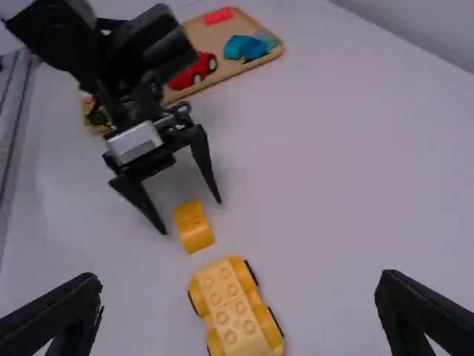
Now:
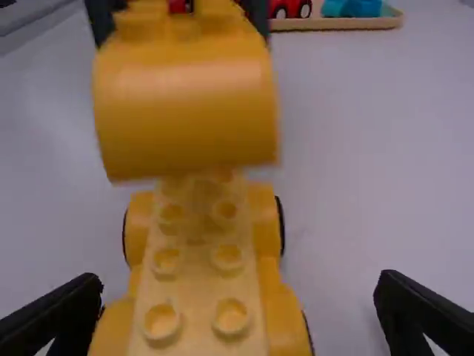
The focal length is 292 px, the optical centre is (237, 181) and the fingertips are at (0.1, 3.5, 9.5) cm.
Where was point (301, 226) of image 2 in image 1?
[262, 261]
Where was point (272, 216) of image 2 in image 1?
[246, 274]
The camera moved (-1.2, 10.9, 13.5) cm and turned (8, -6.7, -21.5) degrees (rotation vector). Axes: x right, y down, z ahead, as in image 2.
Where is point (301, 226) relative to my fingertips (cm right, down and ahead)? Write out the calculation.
Same point in image 1: (262, 261)
Lens distortion: small
Corrected for the turn = (262, 261) rotated by (-8, 6.7, 21.5) degrees = (257, 318)
Shift in y = 318 - 226 = 92 px
Pixels from centre = 318 - 181 = 137 px
Depth = (focal length × move down - pixels from centre × move ahead) / shift = (292 × 10.9 - 137 × 13.5) / 92 = (3182.8 - 1849.5) / 92 = 1333.3 / 92 = 14.5 cm
Right of the camera = (x - centre x) × depth / focal length = (301 - 237) × 14.5 / 292 = 3.2 cm
Down from the camera = (y - centre y) × depth / focal length = (226 - 181) × 14.5 / 292 = 2.2 cm
From the fingertips = (right, down, depth) - fingertips = (3.2, 2.2, 14.5) - (0.1, 3.5, 9.5) = (3.1, -1.3, 5.0) cm
Would closing now pinch that exact spot? no
